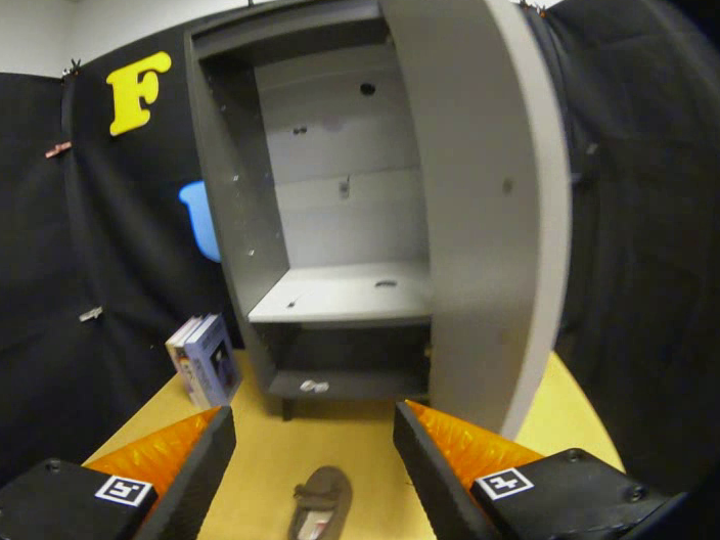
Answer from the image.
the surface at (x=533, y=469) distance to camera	2.8 inches
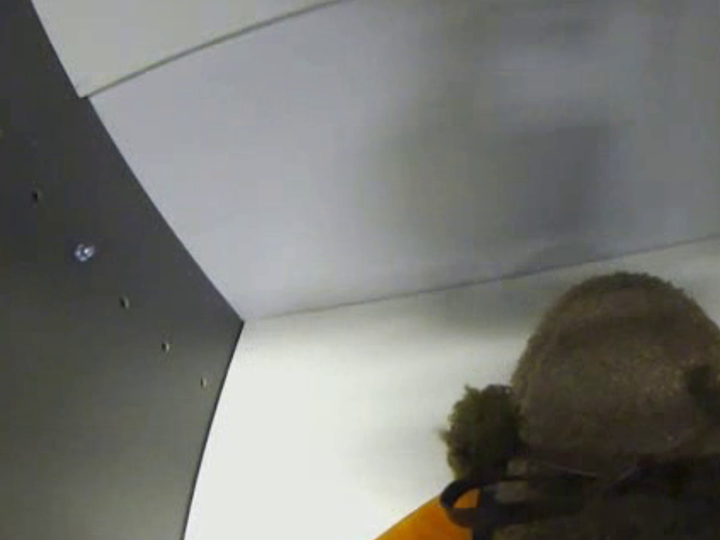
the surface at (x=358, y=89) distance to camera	7.8 inches
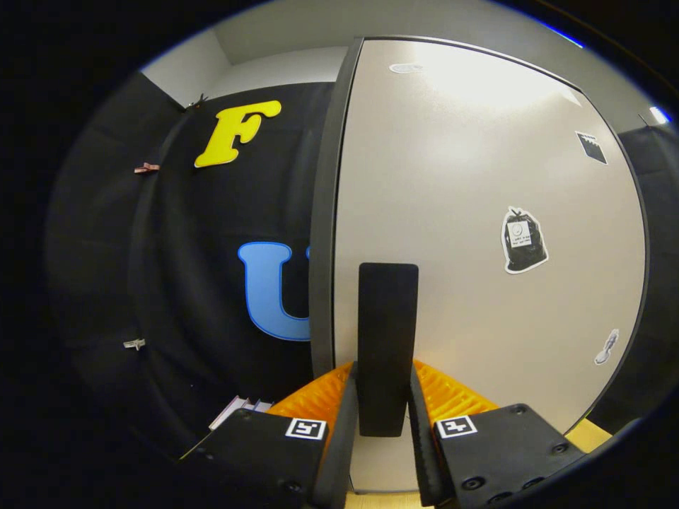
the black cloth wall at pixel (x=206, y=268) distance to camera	23.7 inches
